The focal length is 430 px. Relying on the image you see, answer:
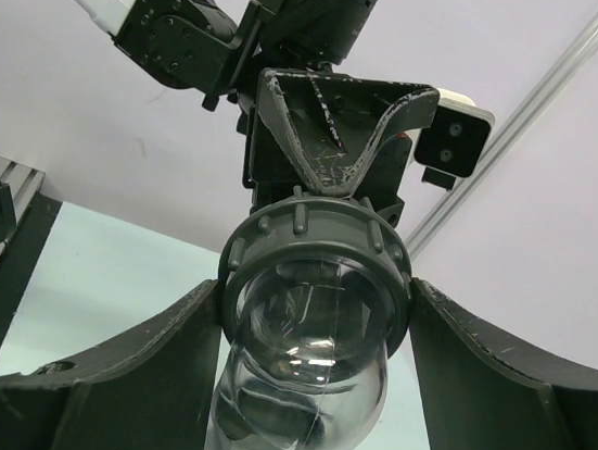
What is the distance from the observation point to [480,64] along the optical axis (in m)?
0.773

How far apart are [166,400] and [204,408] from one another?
34 mm

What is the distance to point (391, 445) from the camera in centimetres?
65.3

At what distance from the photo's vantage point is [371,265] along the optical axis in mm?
126

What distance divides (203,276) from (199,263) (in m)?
0.036

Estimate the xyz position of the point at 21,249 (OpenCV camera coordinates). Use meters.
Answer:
(-0.374, 0.033, 0.584)

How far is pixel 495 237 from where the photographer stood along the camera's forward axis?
0.810 m

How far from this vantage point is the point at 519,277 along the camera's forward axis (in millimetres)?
736

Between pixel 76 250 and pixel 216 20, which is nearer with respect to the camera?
pixel 216 20

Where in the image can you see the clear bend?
[306,390]

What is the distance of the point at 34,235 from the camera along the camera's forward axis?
0.617 m

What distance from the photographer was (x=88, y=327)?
1.772 feet

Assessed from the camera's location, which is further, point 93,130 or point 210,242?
point 210,242

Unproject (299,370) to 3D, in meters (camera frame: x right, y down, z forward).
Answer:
(0.000, 0.042, 0.123)

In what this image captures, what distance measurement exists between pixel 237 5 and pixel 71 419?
2.259 feet

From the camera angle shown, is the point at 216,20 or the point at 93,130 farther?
the point at 93,130

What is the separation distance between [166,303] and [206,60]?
1.443ft

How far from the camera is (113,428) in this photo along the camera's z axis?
0.222 feet
